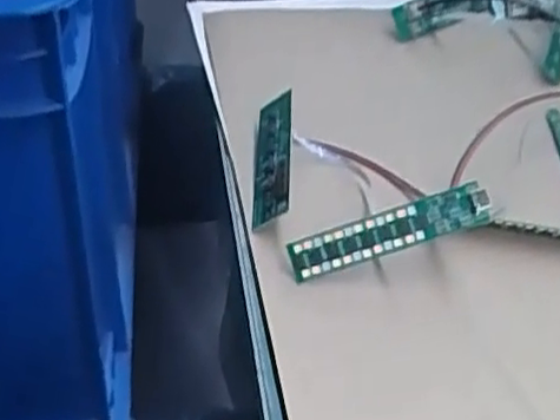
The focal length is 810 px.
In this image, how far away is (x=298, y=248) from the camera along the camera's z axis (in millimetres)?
335

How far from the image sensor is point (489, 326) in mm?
327

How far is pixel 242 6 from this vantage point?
542mm

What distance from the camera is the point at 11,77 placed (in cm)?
29.0

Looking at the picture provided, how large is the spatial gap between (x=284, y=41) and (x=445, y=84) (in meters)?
0.123

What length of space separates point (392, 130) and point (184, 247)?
1.059 ft

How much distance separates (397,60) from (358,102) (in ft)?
0.205

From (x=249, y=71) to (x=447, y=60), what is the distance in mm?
135

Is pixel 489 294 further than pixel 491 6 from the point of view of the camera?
No

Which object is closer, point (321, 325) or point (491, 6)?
point (321, 325)

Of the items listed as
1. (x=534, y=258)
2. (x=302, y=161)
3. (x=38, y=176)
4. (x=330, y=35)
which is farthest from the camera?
(x=330, y=35)

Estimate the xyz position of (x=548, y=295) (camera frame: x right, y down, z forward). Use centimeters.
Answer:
(11.4, 3.6, 34.2)

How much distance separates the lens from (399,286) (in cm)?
33.6

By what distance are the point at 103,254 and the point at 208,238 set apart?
16.61 inches

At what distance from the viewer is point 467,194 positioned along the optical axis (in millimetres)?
333

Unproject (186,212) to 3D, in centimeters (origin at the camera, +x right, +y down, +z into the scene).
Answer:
(-10.2, 0.3, 87.7)

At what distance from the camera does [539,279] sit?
1.144ft

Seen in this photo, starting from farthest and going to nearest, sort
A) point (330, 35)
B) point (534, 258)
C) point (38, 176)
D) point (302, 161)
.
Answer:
point (330, 35), point (302, 161), point (534, 258), point (38, 176)

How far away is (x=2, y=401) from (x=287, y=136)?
20.1cm

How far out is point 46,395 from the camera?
42.0cm

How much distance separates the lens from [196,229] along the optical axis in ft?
2.961

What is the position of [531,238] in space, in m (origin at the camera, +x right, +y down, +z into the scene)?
(0.113, 0.013, 0.363)

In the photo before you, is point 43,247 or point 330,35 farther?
point 330,35
